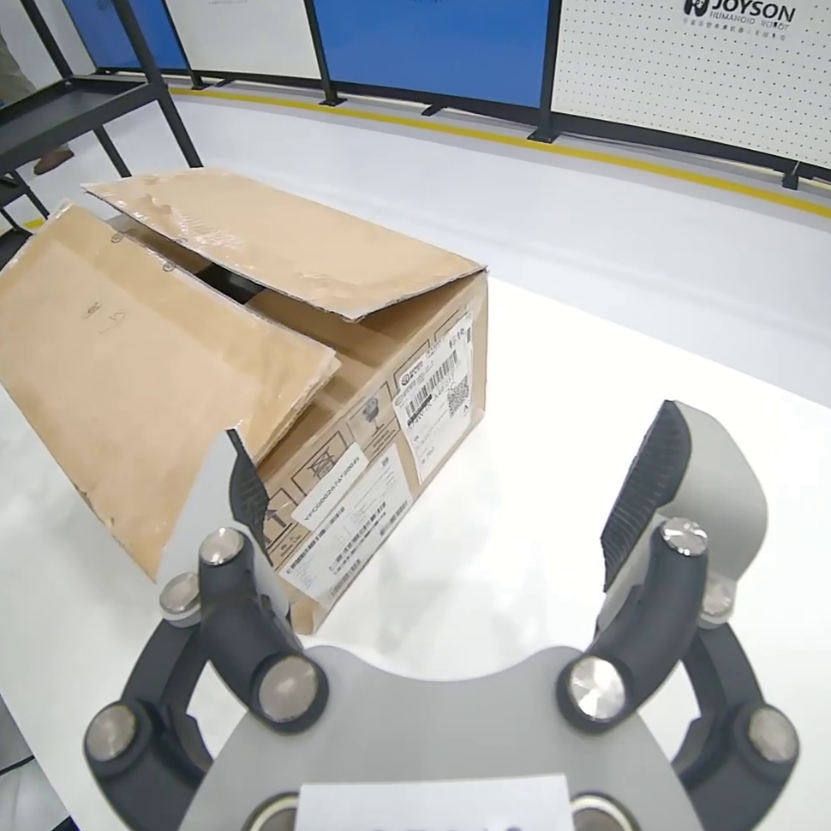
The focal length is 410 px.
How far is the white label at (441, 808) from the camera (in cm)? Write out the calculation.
Real size ≈ 3.2 cm
Endpoints: (297, 808), (570, 808)
Apparent size = 570 - 297 = 273 px
Depth = focal length * real size / apparent size = 410 * 3.2 / 273 = 4.8 cm
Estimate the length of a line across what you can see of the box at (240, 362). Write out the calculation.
Real size ≈ 35.8 cm
Endpoints: (53, 216), (415, 499)
Apparent size = sqrt((415 - 53)^2 + (499 - 216)^2) = 459 px
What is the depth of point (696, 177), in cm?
186.6
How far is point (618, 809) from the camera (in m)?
0.047
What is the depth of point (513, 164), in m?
2.003
